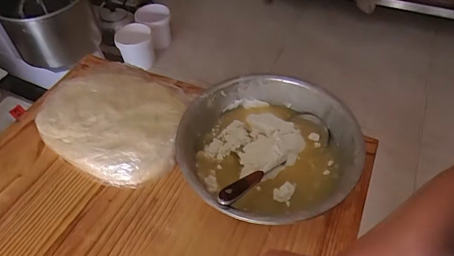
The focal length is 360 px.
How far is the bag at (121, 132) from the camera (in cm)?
78.4
